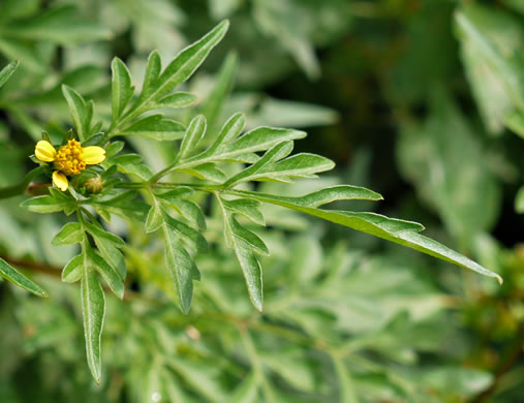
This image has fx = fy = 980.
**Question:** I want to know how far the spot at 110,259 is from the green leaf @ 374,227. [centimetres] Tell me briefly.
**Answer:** Close to 4.5 cm.

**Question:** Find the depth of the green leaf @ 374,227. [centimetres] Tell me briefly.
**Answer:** 15.8 cm or so.

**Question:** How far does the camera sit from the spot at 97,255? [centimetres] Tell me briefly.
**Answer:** 16.6 cm, roughly.

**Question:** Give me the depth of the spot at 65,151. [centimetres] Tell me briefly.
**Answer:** 15.9 cm, roughly.

